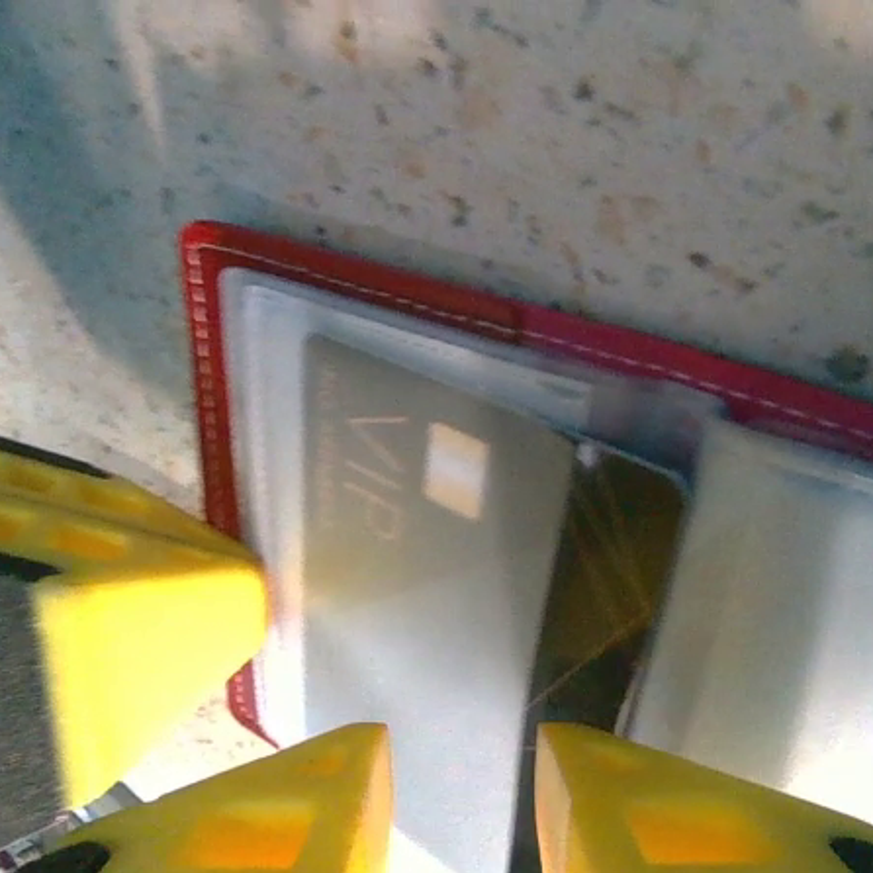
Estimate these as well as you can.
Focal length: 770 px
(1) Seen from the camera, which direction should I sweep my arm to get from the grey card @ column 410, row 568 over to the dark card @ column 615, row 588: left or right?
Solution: right
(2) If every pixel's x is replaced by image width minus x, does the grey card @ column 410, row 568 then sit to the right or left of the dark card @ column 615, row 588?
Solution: right
